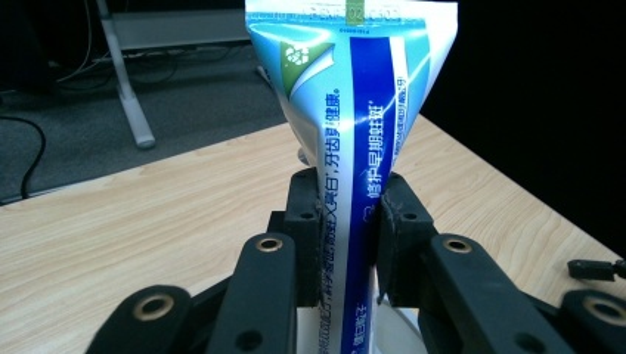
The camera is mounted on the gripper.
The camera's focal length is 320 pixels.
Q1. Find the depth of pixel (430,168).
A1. 486 millimeters, roughly.

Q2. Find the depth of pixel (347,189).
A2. 82 millimeters, roughly.

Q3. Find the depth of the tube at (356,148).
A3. 78 millimeters, roughly.

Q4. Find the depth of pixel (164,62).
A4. 1732 millimeters, roughly.

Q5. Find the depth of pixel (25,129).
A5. 1243 millimeters, roughly.

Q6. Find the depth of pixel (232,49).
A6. 1971 millimeters, roughly.

